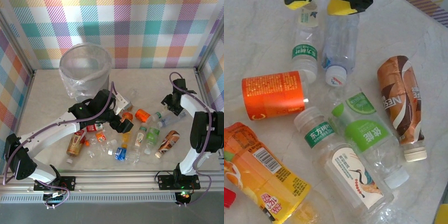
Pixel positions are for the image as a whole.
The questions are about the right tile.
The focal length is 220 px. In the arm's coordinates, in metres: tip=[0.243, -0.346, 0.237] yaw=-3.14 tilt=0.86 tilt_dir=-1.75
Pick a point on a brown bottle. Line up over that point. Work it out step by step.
Brown bottle: pixel (399, 102)
Going straight down, the gripper lands at: (294, 221)
Gap right in the image ≈ 0.148 m
Gap up in the image ≈ 0.165 m
Image right, in the arm's axes = (cos(yaw), sin(yaw)) = (cos(-3.14), sin(-3.14)) = (-1.000, -0.002)
Image up, in the arm's axes = (-sin(yaw), cos(yaw)) = (0.002, -1.000)
Move = gap right × image right + gap up × image up = 0.148 × (-1.000, -0.002) + 0.165 × (0.002, -1.000) = (-0.148, -0.165) m
New position = tip + move = (0.243, -0.346) + (-0.148, -0.165) = (0.095, -0.511) m
Distance to move = √((-0.148)² + (-0.165)²) = 0.222 m
Lined up before moving (within 0.02 m)? 0.222 ≥ 0.02, so no
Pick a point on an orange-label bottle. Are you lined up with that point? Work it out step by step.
Orange-label bottle: pixel (269, 96)
Going straight down, the gripper lands at: (294, 221)
Gap right in the image ≈ -0.041 m
Gap up in the image ≈ 0.148 m
Image right, in the arm's axes = (cos(yaw), sin(yaw)) = (cos(-3.14), sin(-3.14)) = (-1.000, -0.002)
Image up, in the arm's axes = (-sin(yaw), cos(yaw)) = (0.002, -1.000)
Move = gap right × image right + gap up × image up = -0.041 × (-1.000, -0.002) + 0.148 × (0.002, -1.000) = (0.041, -0.148) m
New position = tip + move = (0.243, -0.346) + (0.041, -0.148) = (0.284, -0.494) m
Distance to move = √(0.041² + (-0.148)²) = 0.154 m
Lined up (within 0.02 m)? 0.154 ≥ 0.02, so no
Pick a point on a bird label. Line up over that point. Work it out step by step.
Bird label: pixel (352, 178)
Going straight down, the gripper lands at: (294, 221)
Gap right in the image ≈ 0.066 m
Gap up in the image ≈ 0.048 m
Image right, in the arm's axes = (cos(yaw), sin(yaw)) = (cos(-3.14), sin(-3.14)) = (-1.000, -0.002)
Image up, in the arm's axes = (-sin(yaw), cos(yaw)) = (0.002, -1.000)
Move = gap right × image right + gap up × image up = 0.066 × (-1.000, -0.002) + 0.048 × (0.002, -1.000) = (-0.066, -0.048) m
New position = tip + move = (0.243, -0.346) + (-0.066, -0.048) = (0.177, -0.394) m
Distance to move = √((-0.066)² + (-0.048)²) = 0.082 m
Lined up before moving (within 0.02 m)? 0.082 ≥ 0.02, so no
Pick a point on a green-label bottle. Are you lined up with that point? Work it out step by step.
Green-label bottle: pixel (369, 136)
Going straight down, the gripper lands at: (294, 221)
Gap right in the image ≈ 0.092 m
Gap up in the image ≈ 0.105 m
Image right, in the arm's axes = (cos(yaw), sin(yaw)) = (cos(-3.14), sin(-3.14)) = (-1.000, -0.002)
Image up, in the arm's axes = (-sin(yaw), cos(yaw)) = (0.002, -1.000)
Move = gap right × image right + gap up × image up = 0.092 × (-1.000, -0.002) + 0.105 × (0.002, -1.000) = (-0.092, -0.105) m
New position = tip + move = (0.243, -0.346) + (-0.092, -0.105) = (0.151, -0.451) m
Distance to move = √((-0.092)² + (-0.105)²) = 0.140 m
Lined up (within 0.02 m)? 0.140 ≥ 0.02, so no
